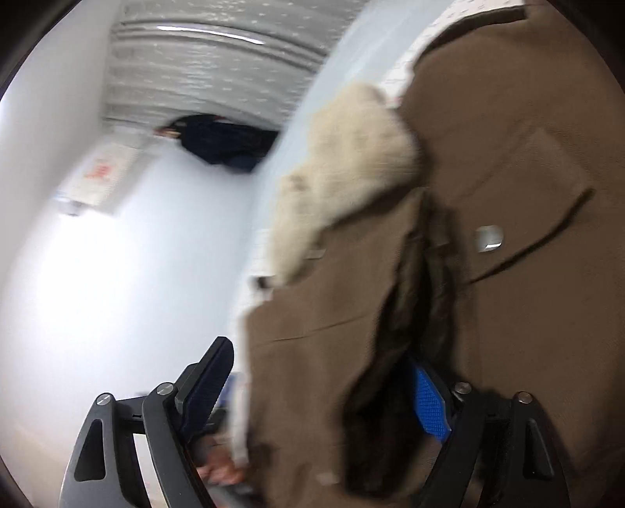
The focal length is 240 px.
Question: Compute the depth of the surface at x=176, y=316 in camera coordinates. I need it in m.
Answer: About 1.40 meters.

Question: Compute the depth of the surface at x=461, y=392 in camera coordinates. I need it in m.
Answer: About 0.06 meters.

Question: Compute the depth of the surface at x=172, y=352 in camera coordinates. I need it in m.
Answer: About 1.27 meters.

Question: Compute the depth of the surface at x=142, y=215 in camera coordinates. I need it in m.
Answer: About 1.55 meters.

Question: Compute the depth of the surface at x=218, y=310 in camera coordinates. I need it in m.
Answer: About 1.57 meters.

